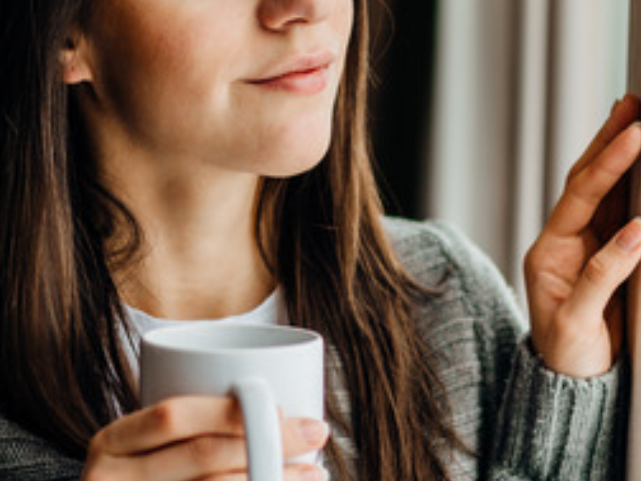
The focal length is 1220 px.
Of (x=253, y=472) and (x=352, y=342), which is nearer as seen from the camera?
(x=253, y=472)

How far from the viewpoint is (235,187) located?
3.35 ft

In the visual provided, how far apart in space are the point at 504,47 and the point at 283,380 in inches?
55.5

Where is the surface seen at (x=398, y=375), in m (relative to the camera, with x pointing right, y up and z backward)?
(0.06, -0.11, -0.99)

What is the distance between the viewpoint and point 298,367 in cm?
69

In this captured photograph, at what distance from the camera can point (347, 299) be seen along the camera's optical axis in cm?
103

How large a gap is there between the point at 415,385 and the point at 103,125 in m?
0.33

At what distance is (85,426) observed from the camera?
924 mm

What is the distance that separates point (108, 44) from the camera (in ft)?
3.09

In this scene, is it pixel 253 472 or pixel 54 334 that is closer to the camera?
pixel 253 472

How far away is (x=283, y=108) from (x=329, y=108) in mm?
44

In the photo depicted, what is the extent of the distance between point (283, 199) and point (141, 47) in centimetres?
23

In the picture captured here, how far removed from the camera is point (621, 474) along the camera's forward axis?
0.90 m

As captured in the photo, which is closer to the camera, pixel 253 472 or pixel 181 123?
pixel 253 472

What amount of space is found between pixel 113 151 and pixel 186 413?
40 cm

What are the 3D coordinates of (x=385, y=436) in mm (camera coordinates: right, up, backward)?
(47, -150, -954)

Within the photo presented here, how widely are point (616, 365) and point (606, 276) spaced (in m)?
0.08

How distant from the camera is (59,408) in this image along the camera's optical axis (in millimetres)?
924

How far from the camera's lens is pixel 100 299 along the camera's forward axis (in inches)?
39.0

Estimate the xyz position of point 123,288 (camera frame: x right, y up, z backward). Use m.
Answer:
(-0.17, -0.04, -1.03)

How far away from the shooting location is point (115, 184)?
103 cm
